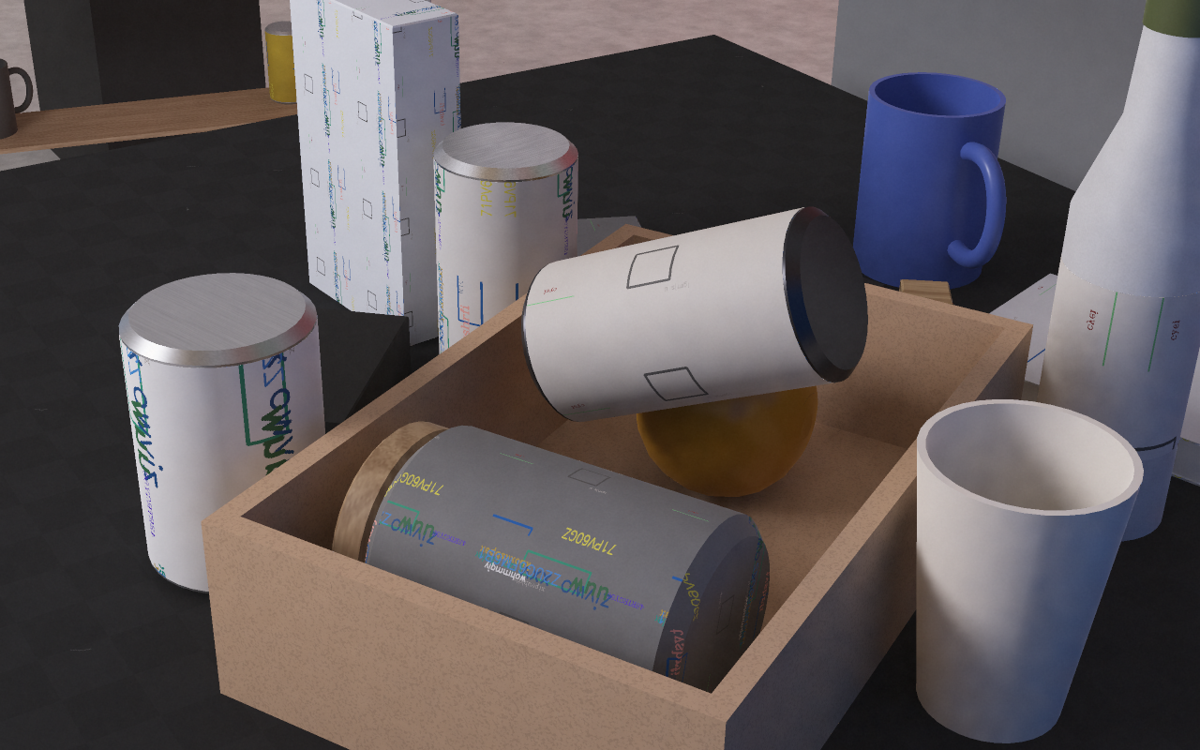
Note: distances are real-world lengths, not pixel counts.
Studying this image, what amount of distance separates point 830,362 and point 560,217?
193 mm

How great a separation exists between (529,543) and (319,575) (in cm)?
7.0

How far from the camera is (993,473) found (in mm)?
606

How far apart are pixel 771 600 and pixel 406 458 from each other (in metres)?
0.162

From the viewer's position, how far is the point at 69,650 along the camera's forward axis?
62.8 centimetres

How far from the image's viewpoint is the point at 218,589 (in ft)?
1.910

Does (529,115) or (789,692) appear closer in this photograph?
(789,692)

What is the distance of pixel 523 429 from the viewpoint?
743 mm

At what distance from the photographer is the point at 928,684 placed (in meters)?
0.599

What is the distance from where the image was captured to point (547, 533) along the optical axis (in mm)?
557

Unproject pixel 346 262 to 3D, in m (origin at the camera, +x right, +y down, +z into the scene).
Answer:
(-0.132, -0.059, 0.866)

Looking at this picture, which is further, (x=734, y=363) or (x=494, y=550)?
(x=734, y=363)

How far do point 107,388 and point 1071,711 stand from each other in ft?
1.532

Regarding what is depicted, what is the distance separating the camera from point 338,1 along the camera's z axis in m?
0.797

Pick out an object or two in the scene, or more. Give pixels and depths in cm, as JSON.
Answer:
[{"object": "mug", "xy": [930, 179], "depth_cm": 88.5}, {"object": "box", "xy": [375, 148], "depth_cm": 80.8}]

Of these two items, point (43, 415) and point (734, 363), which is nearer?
point (734, 363)

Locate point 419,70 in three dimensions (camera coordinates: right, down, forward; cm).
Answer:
(-8.5, -14.3, 78.3)

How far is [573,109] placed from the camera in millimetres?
1159
